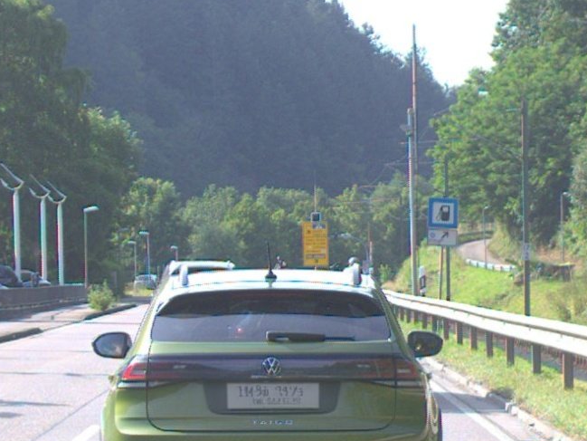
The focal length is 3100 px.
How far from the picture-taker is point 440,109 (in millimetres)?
69365

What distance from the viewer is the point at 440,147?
69284mm

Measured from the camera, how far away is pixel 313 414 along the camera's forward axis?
47.9 feet

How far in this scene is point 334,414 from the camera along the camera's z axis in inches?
575

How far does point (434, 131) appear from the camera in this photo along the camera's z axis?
2726 inches

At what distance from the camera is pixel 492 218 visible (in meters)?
60.3
